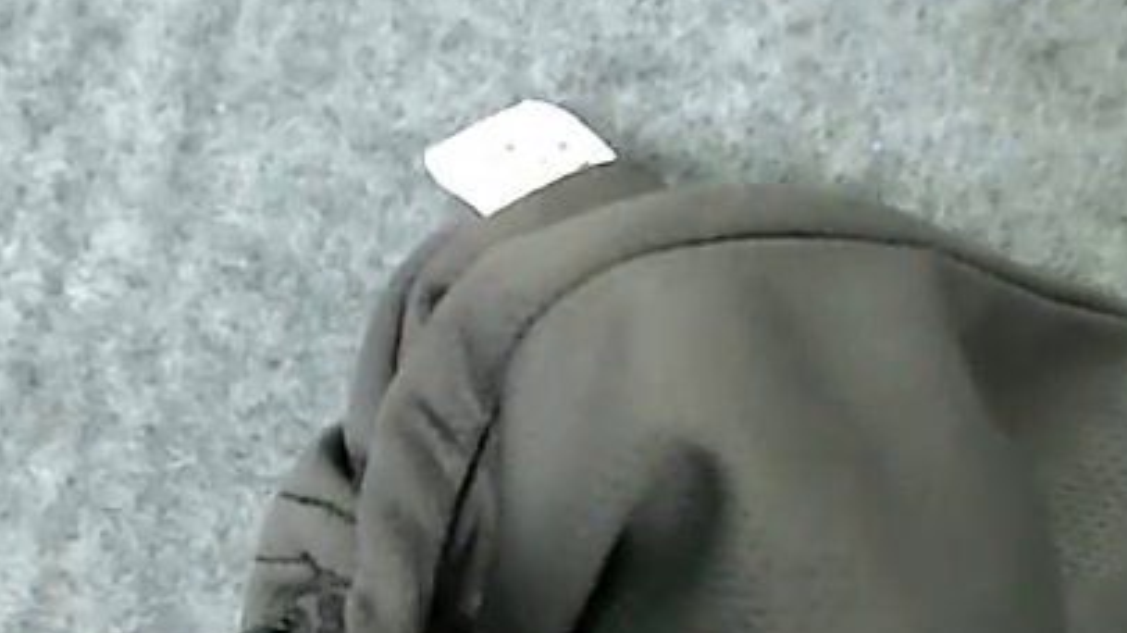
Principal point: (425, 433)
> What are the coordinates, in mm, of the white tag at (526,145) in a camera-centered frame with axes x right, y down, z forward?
[11, -31, 137]
